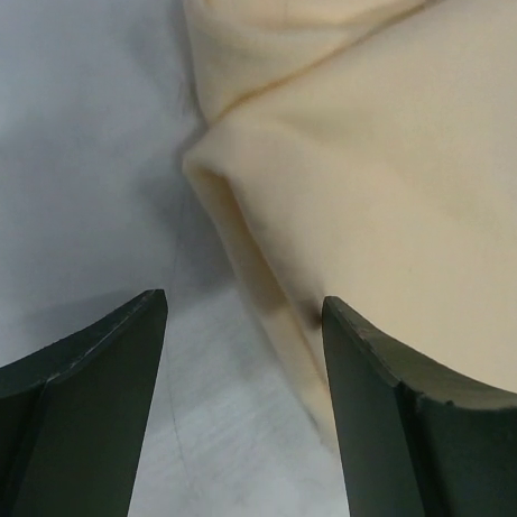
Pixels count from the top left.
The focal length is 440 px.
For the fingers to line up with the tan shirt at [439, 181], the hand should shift 0.077 m right.
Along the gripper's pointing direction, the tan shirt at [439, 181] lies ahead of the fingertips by 0.054 m.
